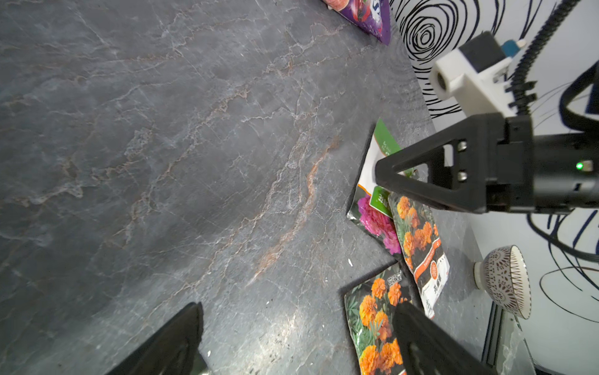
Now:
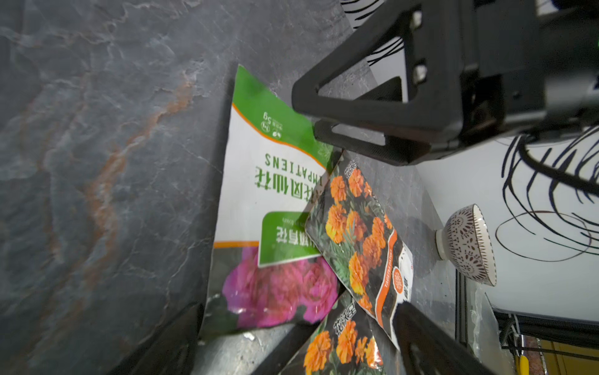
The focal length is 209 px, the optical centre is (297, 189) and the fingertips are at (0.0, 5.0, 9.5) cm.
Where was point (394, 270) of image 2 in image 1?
[432, 262]
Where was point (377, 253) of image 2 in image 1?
[423, 242]
